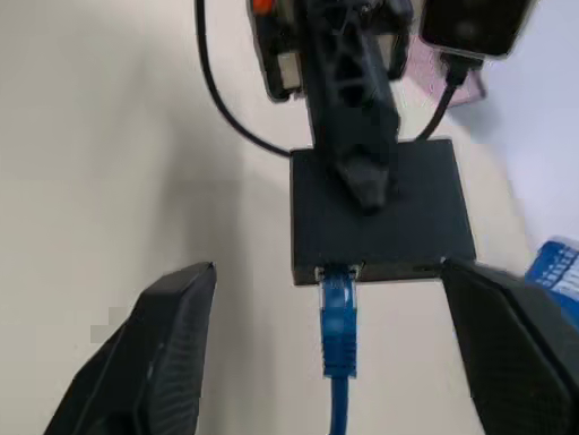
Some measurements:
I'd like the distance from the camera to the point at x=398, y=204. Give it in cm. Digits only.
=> 13.7
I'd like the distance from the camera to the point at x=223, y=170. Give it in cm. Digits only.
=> 30.5
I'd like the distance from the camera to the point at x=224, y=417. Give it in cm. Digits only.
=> 21.7
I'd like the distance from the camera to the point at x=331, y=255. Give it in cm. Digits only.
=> 13.1
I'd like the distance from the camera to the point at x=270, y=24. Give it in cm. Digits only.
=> 17.5
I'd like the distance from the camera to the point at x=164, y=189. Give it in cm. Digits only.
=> 26.4
